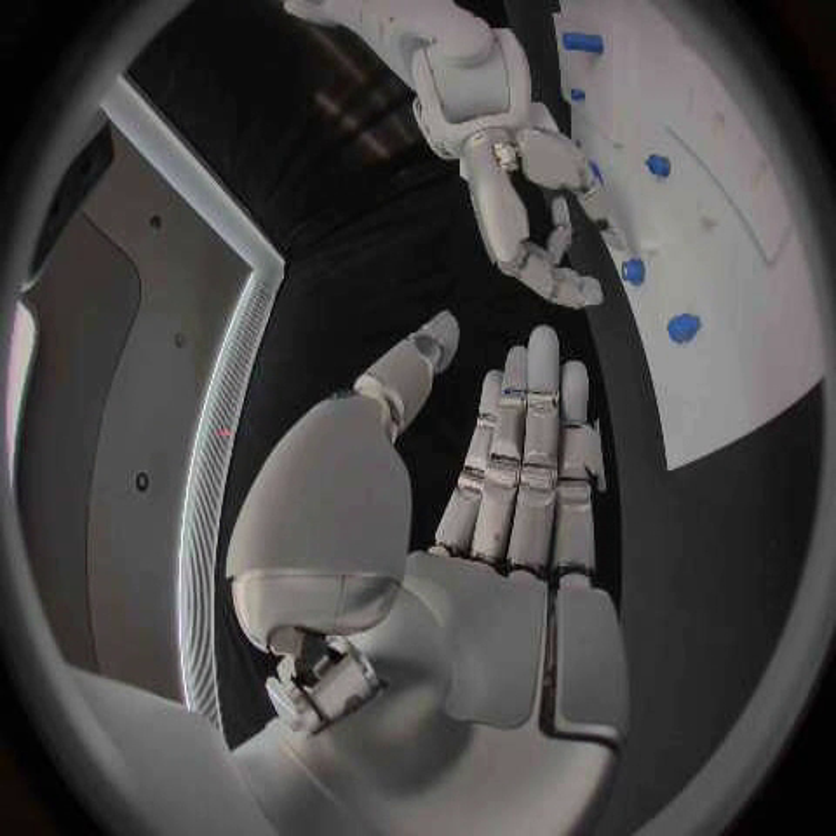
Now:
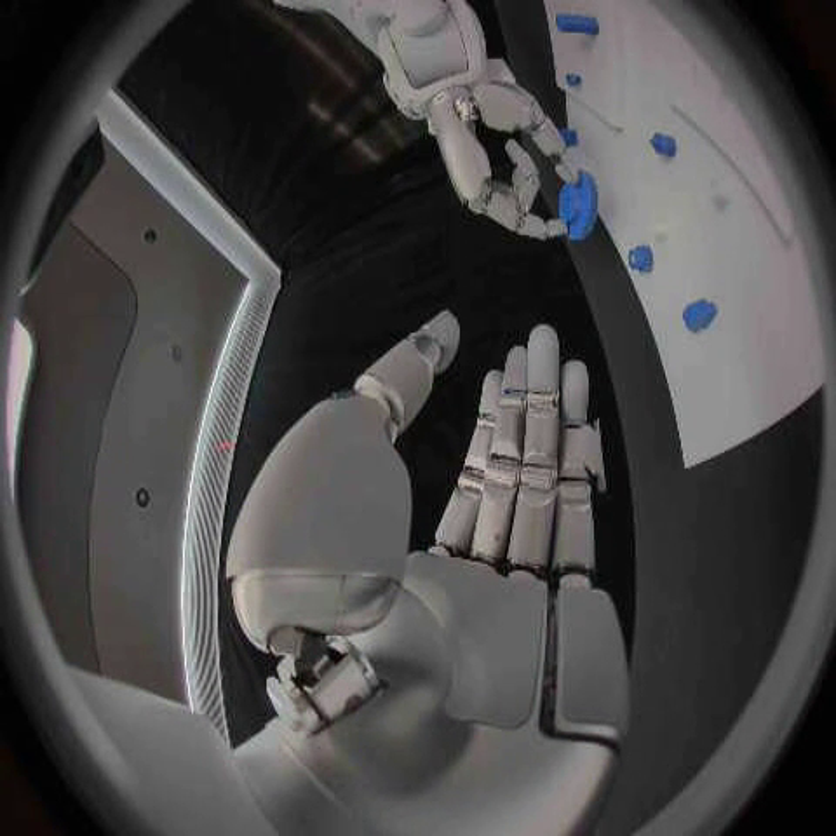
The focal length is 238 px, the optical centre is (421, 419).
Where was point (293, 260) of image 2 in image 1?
[296, 251]
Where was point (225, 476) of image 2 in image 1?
[225, 461]
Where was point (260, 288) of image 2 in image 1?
[263, 277]
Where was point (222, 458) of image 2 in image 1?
[221, 445]
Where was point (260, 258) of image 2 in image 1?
[264, 248]
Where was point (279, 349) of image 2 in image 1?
[280, 339]
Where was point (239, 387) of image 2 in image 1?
[241, 374]
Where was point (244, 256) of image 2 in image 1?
[248, 245]
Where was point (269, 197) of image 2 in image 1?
[274, 188]
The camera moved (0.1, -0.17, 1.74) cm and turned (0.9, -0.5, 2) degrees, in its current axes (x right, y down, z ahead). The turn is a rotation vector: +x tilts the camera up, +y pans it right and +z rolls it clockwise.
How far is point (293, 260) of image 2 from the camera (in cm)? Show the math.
Same point in image 1: (296, 251)
Lens distortion: too large to triangulate
Estimated depth: about 155.4 cm
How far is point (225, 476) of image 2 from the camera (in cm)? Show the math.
Same point in image 1: (225, 461)
Lens distortion: too large to triangulate
Estimated depth: about 108.6 cm
